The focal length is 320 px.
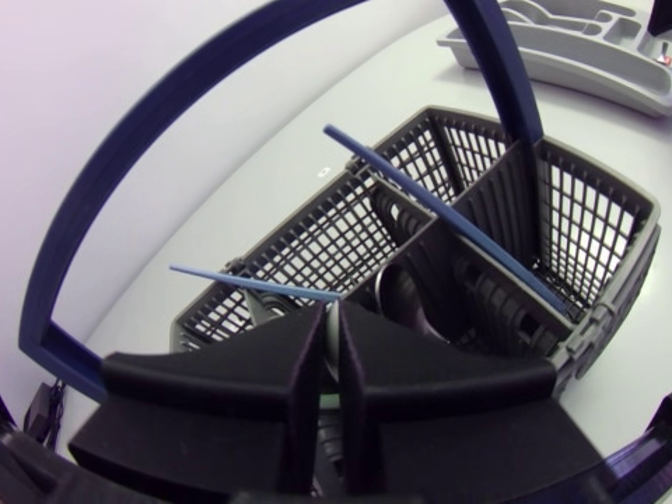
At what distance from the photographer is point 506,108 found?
11.3cm

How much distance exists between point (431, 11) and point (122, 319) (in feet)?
3.546

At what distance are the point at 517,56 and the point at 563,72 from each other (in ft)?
0.905

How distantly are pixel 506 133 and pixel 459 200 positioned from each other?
0.045 metres

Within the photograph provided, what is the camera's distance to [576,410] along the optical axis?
13.2 centimetres

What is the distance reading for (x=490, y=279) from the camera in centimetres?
12.3

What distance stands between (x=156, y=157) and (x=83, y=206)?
0.590 metres

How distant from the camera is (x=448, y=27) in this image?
0.546 metres

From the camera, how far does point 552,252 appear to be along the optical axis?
0.540 ft

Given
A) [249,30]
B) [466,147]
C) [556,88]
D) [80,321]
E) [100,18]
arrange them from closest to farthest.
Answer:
[249,30], [466,147], [556,88], [100,18], [80,321]

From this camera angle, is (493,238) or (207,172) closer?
(493,238)

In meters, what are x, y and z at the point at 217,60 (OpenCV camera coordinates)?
(-0.027, -0.043, 0.058)

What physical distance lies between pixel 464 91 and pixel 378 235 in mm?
299

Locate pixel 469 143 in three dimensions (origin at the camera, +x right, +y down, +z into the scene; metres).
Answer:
(0.078, -0.062, 0.165)

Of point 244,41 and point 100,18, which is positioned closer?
point 244,41

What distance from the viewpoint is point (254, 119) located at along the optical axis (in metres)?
0.609

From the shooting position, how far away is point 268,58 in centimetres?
55.7

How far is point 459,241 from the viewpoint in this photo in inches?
5.00

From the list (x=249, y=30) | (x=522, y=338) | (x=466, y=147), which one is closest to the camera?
(x=249, y=30)

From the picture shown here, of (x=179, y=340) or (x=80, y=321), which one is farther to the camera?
(x=80, y=321)

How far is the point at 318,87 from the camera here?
641 mm

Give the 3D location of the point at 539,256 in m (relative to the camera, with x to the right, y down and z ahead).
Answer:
(0.134, 0.006, 0.178)

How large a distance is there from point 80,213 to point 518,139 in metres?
0.167
